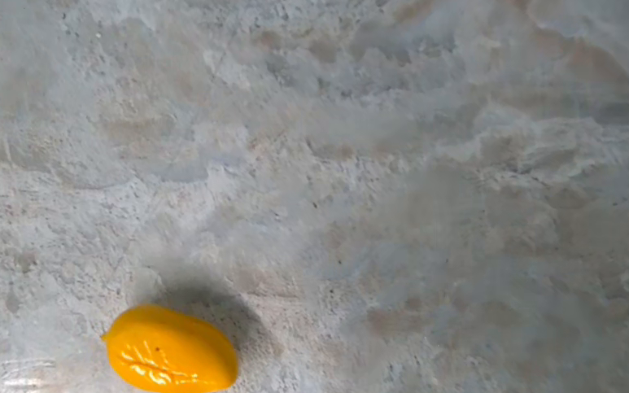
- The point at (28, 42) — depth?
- It's roughly 17.8 cm from the lens.
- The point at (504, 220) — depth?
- It's roughly 17.1 cm from the lens.
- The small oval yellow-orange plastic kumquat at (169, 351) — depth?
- It's roughly 14.3 cm from the lens.
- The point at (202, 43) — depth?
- It's roughly 17.8 cm from the lens.
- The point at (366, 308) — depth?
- It's roughly 16.7 cm from the lens.
